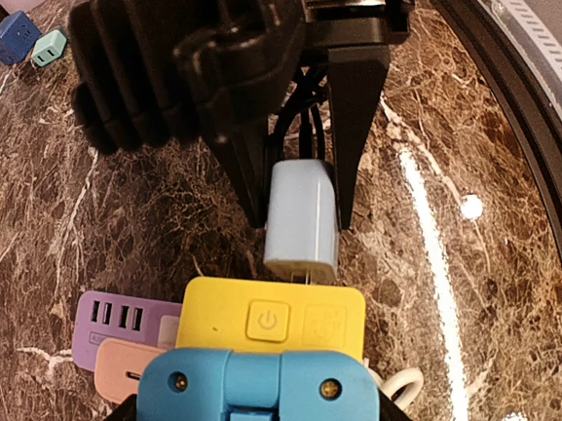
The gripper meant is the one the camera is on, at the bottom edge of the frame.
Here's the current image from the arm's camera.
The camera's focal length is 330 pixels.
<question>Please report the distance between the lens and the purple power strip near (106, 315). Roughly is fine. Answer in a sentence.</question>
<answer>In camera coordinates, the purple power strip near (106, 315) has a depth of 7 in.</answer>
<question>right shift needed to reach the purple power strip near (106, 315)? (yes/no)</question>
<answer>No</answer>
